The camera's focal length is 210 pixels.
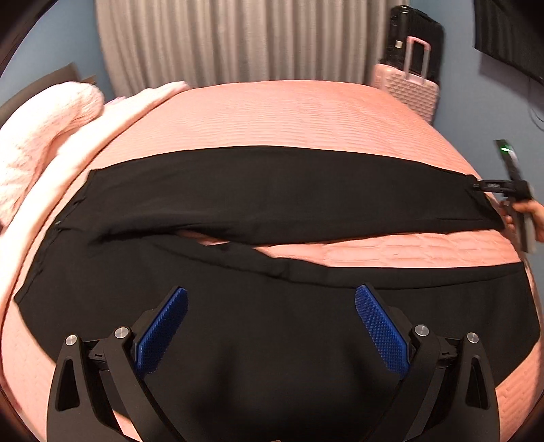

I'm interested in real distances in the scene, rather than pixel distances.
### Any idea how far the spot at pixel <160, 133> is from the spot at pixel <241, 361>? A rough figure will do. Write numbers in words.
Six hundred fifty-one millimetres

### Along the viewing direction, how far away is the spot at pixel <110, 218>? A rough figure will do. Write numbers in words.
Two hundred sixty-four millimetres

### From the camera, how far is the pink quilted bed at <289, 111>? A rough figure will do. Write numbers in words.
Five hundred eighty-five millimetres

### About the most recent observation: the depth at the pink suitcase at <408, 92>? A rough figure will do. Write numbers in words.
Eight hundred eighty millimetres

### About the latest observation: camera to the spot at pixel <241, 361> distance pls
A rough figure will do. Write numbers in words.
One hundred fifty-nine millimetres

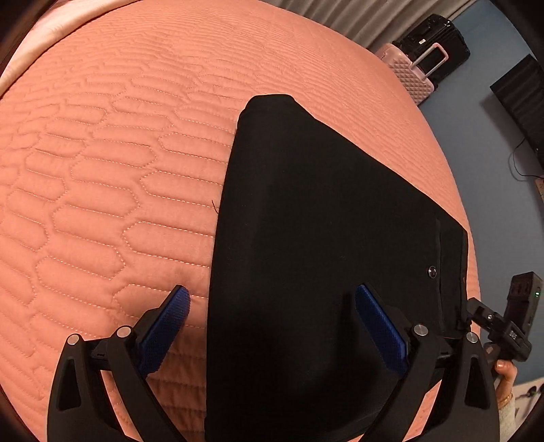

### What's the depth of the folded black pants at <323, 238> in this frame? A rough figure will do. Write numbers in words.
One hundred forty-one millimetres

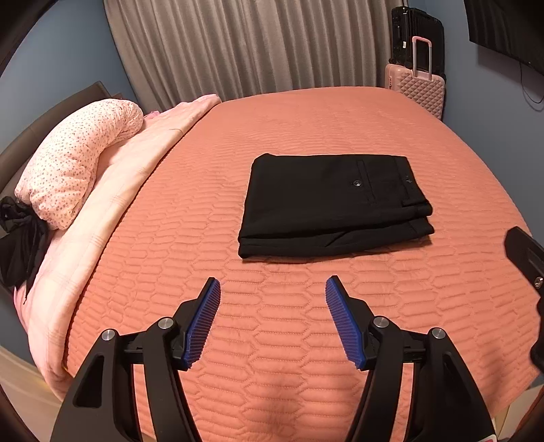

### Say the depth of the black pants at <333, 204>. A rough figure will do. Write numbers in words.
Three hundred fifty-seven millimetres

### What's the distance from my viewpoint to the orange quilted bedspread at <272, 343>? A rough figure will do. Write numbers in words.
Two hundred forty-seven millimetres

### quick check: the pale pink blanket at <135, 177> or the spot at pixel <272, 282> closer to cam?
The spot at pixel <272, 282>

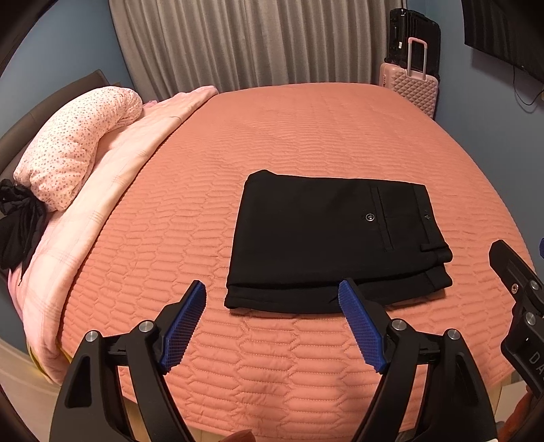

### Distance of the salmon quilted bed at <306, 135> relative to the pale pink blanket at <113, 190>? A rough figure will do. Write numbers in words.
Six hundred ten millimetres

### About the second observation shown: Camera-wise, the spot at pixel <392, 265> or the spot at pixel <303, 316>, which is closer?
The spot at pixel <303, 316>

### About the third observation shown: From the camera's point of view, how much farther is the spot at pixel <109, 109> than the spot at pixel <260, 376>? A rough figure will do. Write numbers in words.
Four hundred twenty-three millimetres

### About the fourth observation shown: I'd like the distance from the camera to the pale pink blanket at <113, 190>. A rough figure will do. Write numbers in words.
Four hundred eighty-seven millimetres

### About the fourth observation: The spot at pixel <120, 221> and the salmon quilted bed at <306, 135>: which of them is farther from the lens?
The salmon quilted bed at <306, 135>

